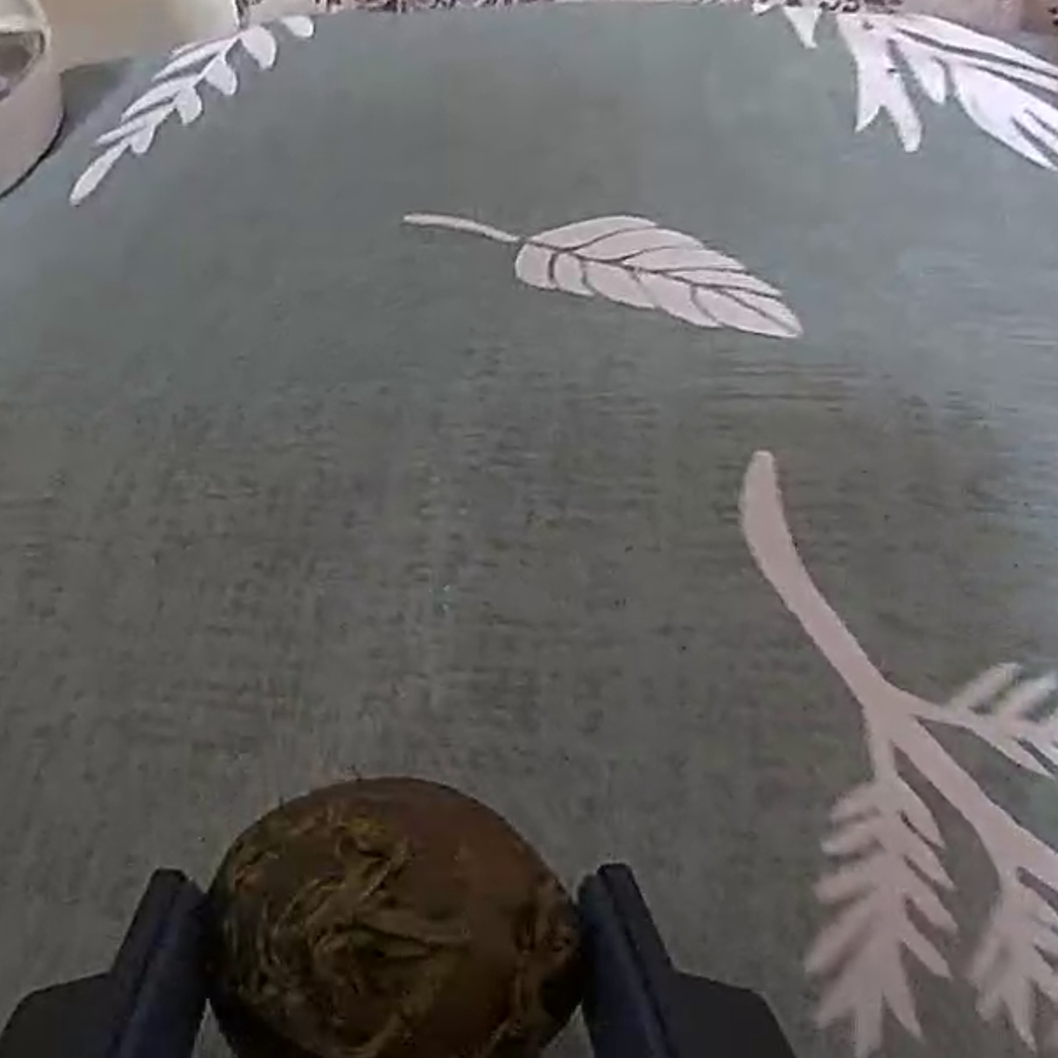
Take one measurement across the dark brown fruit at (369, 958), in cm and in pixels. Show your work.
Physical size ≈ 3.8 cm
Edges: (218, 958), (573, 958)
Size in the image = 573 - 218 = 355 px
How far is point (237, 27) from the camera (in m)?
0.48
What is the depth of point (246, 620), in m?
0.19
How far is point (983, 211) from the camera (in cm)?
25.0
